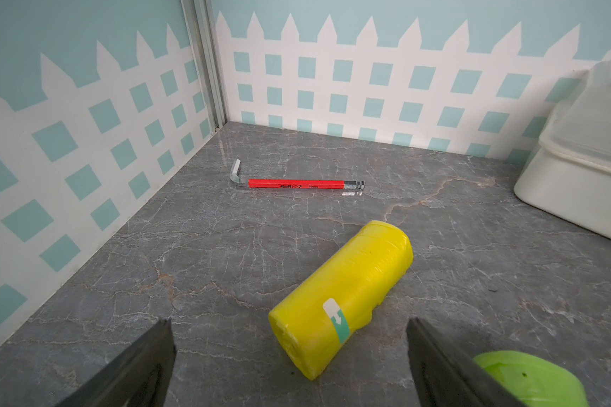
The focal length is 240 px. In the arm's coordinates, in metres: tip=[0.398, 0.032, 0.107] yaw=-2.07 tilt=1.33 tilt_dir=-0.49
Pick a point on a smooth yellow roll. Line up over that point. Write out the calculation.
Smooth yellow roll: at (327, 308)
Where the gripper would land: (288, 401)
Gap right in the picture ≈ 0.026 m
Gap up in the picture ≈ 0.039 m
Picture right, in the arm's axes = (cos(yaw), sin(yaw)) = (cos(-2.07), sin(-2.07)) = (-0.479, -0.878)
Picture up, in the arm's axes = (-sin(yaw), cos(yaw)) = (0.878, -0.479)
Move = gap right × picture right + gap up × picture up = 0.026 × (-0.479, -0.878) + 0.039 × (0.878, -0.479) = (0.022, -0.042) m
New position = tip + move = (0.398, 0.032) + (0.022, -0.042) = (0.420, -0.010) m
Distance to move = √(0.022² + (-0.042)²) = 0.047 m
Lined up before the move (within 0.02 m)? 0.047 ≥ 0.02, so no
